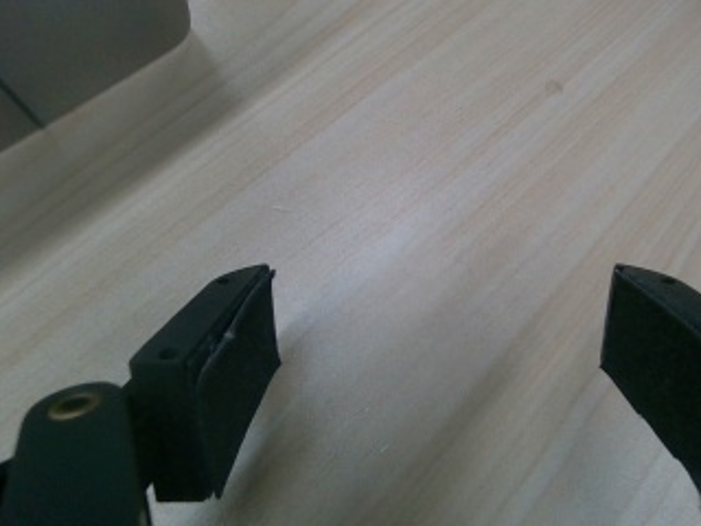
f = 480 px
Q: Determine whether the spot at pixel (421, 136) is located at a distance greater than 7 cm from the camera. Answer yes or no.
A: yes
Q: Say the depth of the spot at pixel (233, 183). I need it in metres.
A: 0.137 m, roughly.
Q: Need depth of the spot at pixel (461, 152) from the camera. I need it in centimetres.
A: Estimated at 14.4 cm.
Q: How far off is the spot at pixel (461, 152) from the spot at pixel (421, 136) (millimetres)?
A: I get 13 mm.
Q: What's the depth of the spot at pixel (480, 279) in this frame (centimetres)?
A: It's roughly 12.9 cm from the lens.
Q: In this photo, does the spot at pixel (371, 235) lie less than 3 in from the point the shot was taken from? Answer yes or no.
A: no
